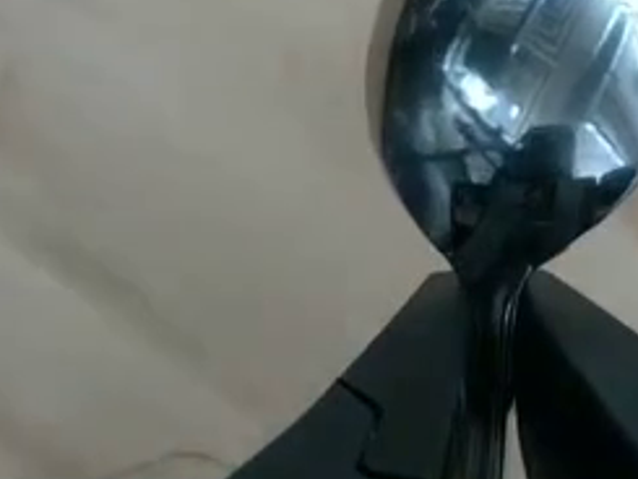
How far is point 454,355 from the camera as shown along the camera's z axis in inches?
3.16

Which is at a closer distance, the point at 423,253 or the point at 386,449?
the point at 386,449

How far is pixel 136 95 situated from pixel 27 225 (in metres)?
0.04

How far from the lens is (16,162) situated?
220mm

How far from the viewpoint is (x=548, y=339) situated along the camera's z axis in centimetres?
8.4

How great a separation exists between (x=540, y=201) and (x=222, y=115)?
136 millimetres

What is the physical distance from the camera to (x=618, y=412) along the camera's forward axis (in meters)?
0.07

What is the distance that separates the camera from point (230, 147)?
0.22 meters

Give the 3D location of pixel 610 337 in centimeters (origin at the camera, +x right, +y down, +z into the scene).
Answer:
(2.9, 1.0, 8.2)

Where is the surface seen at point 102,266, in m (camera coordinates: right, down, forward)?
(-0.052, 0.006, 0.218)

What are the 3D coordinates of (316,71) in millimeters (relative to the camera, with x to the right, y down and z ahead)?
(0, -43, 219)

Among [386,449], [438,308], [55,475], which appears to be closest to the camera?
[386,449]

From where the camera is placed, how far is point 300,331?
0.21 meters

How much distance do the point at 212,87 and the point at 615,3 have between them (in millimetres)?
138

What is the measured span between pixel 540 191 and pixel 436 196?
12mm

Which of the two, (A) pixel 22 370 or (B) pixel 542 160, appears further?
(A) pixel 22 370

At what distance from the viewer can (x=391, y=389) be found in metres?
0.07

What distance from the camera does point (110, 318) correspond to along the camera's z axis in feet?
0.71

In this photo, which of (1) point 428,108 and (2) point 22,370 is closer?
(1) point 428,108

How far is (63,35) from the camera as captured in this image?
0.22m

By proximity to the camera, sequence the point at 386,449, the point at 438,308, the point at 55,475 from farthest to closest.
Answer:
the point at 55,475
the point at 438,308
the point at 386,449

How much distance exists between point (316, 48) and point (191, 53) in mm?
32

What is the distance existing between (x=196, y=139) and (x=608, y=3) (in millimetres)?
138
